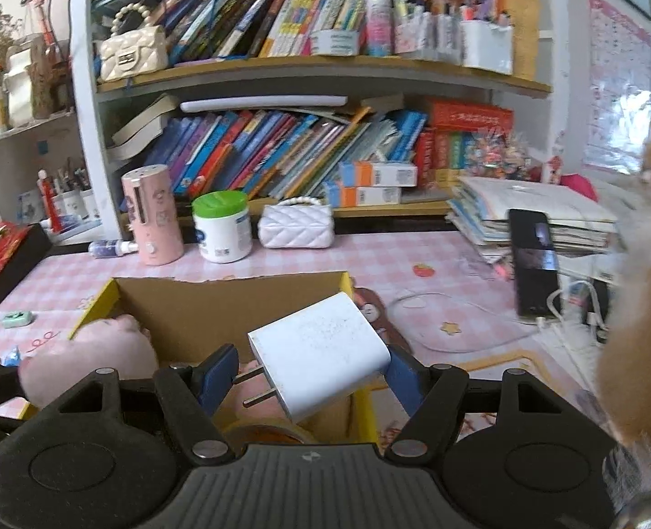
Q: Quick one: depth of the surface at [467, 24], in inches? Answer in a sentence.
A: Relative to the camera, the surface at [467, 24] sits at a depth of 18.5 in.
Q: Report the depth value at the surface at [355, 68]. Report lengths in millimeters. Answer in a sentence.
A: Seen from the camera, the surface at [355, 68] lies at a depth of 591 mm.
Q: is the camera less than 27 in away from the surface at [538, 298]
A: yes
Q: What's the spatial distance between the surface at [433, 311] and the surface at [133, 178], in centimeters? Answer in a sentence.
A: A straight line from the surface at [433, 311] to the surface at [133, 178] would be 49.6 cm long.
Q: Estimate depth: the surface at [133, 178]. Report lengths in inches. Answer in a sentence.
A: In this image, the depth of the surface at [133, 178] is roughly 18.4 in.
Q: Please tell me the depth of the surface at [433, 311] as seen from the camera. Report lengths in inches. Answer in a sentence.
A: From the viewpoint of this photo, the surface at [433, 311] is 17.6 in away.
